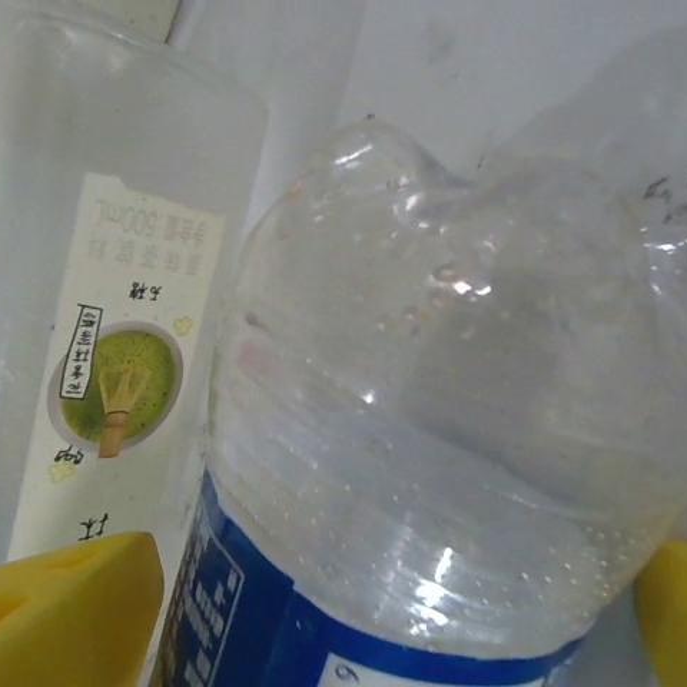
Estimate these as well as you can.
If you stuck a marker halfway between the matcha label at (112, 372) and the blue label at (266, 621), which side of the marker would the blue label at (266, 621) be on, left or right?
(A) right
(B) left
(A) right
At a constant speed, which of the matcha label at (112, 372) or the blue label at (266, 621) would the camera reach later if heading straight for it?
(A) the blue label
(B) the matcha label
(B) the matcha label
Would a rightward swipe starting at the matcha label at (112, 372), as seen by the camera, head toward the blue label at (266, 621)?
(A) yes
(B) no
(A) yes
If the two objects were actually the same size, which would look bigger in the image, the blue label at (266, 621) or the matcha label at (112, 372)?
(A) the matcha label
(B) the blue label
(B) the blue label
